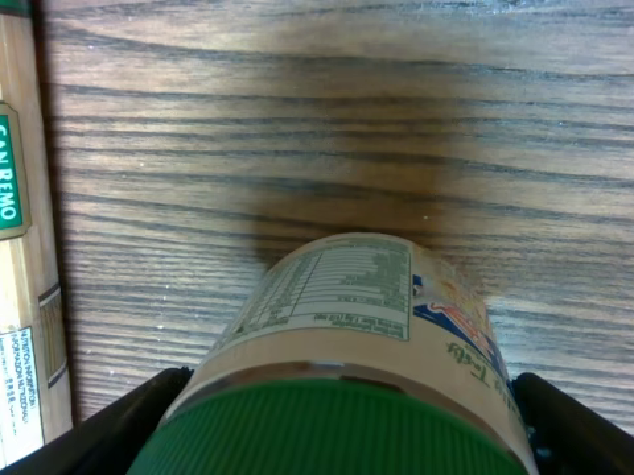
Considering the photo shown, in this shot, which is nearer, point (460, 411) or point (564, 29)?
point (460, 411)

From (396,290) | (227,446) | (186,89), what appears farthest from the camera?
(186,89)

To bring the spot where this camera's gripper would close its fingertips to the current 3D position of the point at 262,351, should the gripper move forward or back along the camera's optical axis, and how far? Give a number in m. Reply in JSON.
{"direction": "back", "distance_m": 0.025}

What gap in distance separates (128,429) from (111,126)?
0.079 meters

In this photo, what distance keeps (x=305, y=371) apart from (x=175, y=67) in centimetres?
8.3

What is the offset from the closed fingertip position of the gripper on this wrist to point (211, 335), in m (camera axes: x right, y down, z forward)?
(-0.040, -0.004, 0.040)

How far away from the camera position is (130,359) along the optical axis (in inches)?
5.67

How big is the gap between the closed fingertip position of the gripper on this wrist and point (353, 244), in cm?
3.5

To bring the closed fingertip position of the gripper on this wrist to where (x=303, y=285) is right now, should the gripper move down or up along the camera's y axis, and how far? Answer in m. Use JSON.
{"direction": "up", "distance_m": 0.025}

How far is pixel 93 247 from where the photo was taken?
132 mm

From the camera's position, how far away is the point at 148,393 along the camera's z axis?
8.2cm

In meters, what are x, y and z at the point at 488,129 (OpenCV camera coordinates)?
(0.040, -0.025, 0.098)

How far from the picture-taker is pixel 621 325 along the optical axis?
0.351 feet

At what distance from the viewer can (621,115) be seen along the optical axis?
9.1 cm

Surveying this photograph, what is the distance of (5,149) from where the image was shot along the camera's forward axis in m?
0.106

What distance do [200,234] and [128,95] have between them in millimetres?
40

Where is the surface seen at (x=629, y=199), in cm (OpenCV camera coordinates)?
(7.5, -0.9, 9.6)

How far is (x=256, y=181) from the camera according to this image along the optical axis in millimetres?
114

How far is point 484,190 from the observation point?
0.337 feet

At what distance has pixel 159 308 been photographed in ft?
0.441

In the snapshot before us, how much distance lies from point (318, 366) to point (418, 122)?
0.064m

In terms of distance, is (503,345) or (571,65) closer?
(571,65)

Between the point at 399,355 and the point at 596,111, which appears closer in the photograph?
the point at 399,355

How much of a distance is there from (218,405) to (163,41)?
87 millimetres

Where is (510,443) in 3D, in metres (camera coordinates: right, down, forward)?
(0.029, 0.031, 0.062)

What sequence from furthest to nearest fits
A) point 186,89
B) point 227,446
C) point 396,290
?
point 186,89 → point 396,290 → point 227,446
